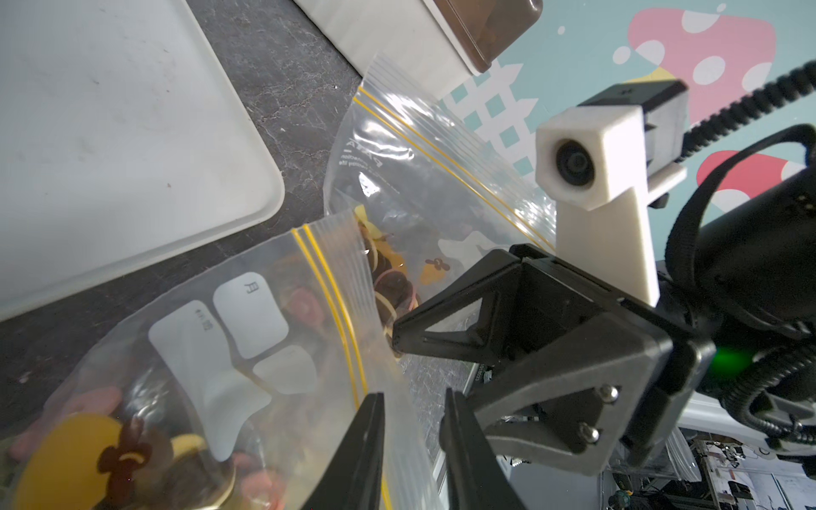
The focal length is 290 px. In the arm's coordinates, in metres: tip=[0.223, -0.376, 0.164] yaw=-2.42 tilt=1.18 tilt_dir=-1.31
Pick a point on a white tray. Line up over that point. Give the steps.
White tray: at (140, 168)
Where the gripper would land: (242, 413)
Gap right in the picture ≈ -0.097 m
Gap up in the picture ≈ 0.127 m
Picture right, in the arm's axes = (cos(yaw), sin(yaw)) = (cos(-2.42), sin(-2.42)) = (-0.751, -0.661)
Picture up, in the arm's axes = (-sin(yaw), cos(yaw)) = (0.661, -0.751)
Move = gap right * picture right + gap up * picture up = -0.097 * (-0.751, -0.661) + 0.127 * (0.661, -0.751) = (0.157, -0.031) m
Goal = tip + move = (0.223, -0.376) + (0.157, -0.031) = (0.380, -0.407) m
Length of the move = sqrt(0.157^2 + (-0.031)^2) = 0.160 m
Lined up to begin with (within 0.02 m)? 0.160 >= 0.02, so no
